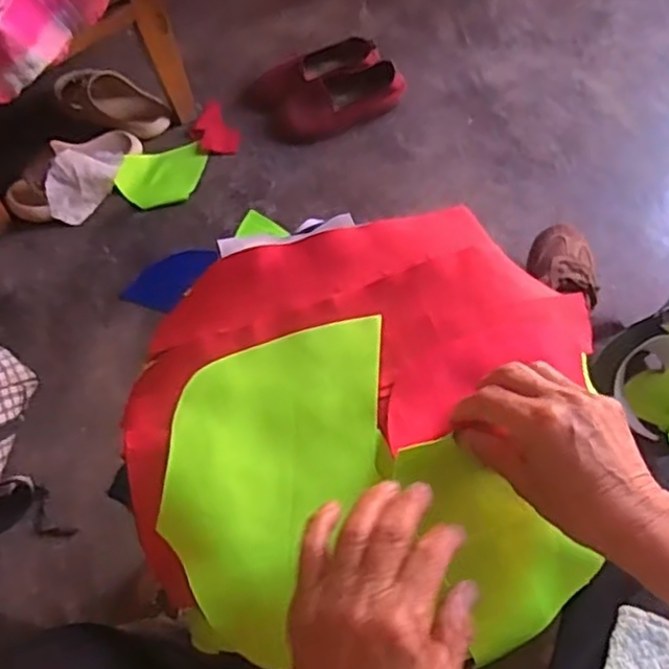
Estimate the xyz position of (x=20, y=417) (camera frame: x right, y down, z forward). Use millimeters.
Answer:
(-420, 111, 937)

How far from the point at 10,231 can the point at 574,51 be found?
1022 mm

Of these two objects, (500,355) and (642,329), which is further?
(642,329)

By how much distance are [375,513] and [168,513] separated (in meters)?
0.149

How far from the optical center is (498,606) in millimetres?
441

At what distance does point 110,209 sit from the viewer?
1.134 m

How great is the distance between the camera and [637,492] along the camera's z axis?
0.380 metres

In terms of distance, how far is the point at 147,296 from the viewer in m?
1.038

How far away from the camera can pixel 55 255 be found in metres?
1.090

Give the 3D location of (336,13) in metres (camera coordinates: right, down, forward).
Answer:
(0.003, -0.612, 1.335)

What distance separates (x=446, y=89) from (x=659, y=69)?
39.5cm

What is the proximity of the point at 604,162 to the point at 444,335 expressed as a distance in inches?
31.64

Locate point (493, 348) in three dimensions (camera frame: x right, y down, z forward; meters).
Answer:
(0.111, 0.010, 0.486)

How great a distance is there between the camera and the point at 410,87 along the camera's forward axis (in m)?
1.223

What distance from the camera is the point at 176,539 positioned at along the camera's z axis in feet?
1.460

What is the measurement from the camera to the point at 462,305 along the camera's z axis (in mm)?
502

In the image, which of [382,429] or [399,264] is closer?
[382,429]

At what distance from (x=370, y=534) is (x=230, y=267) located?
247mm

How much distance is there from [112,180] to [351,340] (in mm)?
769

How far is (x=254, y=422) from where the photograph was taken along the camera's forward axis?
1.529ft

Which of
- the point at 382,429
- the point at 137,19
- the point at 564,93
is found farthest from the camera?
the point at 564,93

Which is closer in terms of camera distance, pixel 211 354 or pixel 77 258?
pixel 211 354

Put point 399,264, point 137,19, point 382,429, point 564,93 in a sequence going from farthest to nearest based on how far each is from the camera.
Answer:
point 564,93 > point 137,19 > point 399,264 > point 382,429
